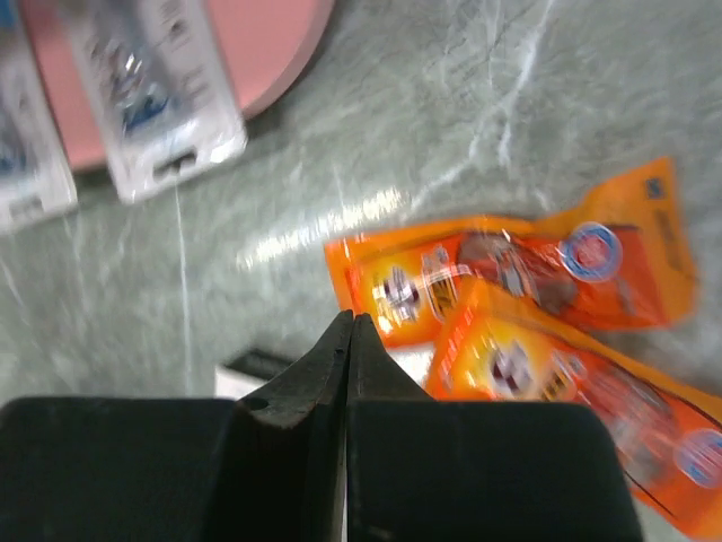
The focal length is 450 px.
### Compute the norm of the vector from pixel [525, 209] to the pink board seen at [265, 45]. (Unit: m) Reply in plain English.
Taking depth into account, pixel [525, 209] and the pink board seen at [265, 45] are 0.161 m apart.

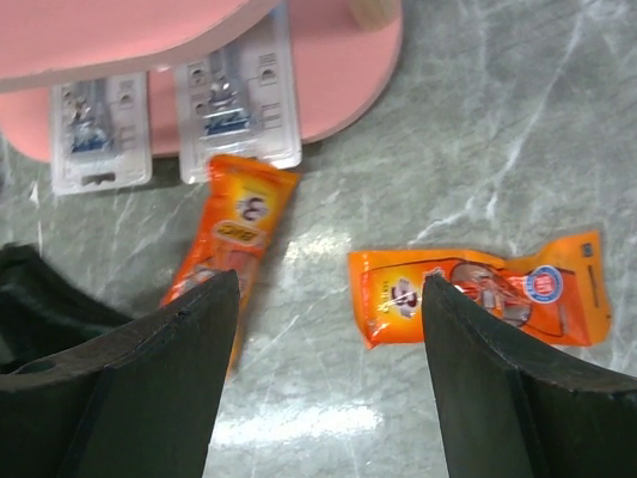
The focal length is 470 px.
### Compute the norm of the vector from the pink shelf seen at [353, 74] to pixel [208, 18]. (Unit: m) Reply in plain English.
Taking depth into account, the pink shelf seen at [353, 74] and pixel [208, 18] are 0.171 m apart.

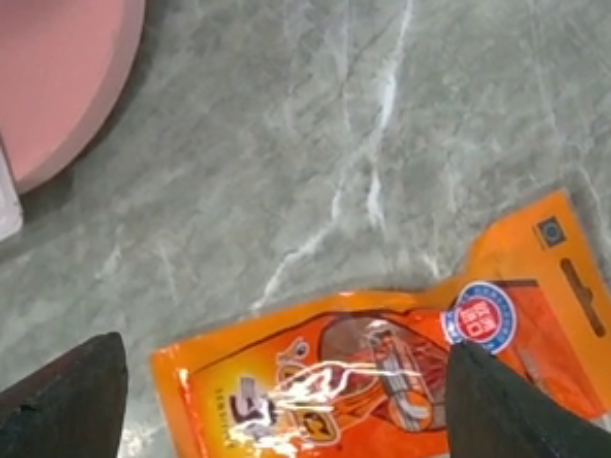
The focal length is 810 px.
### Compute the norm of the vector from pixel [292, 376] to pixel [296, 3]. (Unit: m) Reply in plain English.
Taking depth into account, pixel [292, 376] and pixel [296, 3] are 0.151 m apart.

